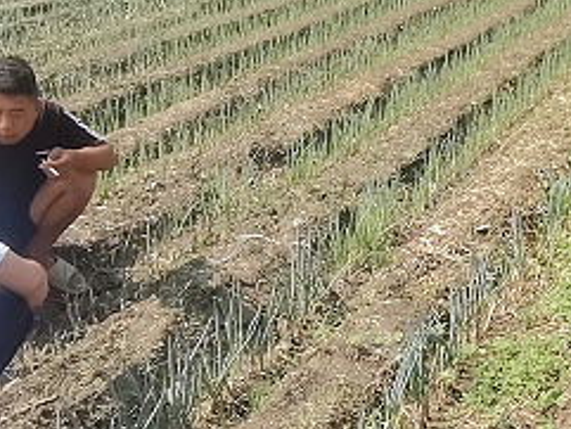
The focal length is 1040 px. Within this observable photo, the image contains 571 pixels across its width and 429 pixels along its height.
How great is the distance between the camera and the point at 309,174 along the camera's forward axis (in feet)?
19.2

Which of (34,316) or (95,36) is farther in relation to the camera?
(95,36)

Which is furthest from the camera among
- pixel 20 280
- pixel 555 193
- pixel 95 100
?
pixel 95 100

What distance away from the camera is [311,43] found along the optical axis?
28.9ft

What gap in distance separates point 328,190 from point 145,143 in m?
1.21

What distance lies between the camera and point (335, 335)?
13.8ft

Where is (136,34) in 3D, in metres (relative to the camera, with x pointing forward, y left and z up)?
(8.96, 1.22, 1.51)

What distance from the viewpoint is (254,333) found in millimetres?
4250

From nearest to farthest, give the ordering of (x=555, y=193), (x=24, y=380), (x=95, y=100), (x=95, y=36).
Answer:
(x=24, y=380) → (x=555, y=193) → (x=95, y=100) → (x=95, y=36)

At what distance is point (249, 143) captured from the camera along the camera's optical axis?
20.5 ft

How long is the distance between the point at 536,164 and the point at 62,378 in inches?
124

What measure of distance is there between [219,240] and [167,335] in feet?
3.17

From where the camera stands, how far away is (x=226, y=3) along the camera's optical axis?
34.1ft

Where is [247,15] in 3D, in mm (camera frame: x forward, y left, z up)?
(9707, 333, 1836)

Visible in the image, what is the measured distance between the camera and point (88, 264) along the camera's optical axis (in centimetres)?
495

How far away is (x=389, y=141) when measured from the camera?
6447mm

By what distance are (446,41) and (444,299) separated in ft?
16.4

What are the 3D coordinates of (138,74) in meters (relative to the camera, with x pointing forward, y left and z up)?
(7.78, 1.04, 1.02)

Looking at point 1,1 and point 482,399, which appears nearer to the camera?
point 482,399

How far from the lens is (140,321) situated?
436cm

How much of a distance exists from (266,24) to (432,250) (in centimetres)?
501

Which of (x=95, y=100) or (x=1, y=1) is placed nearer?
(x=95, y=100)

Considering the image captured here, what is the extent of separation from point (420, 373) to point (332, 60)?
476 cm
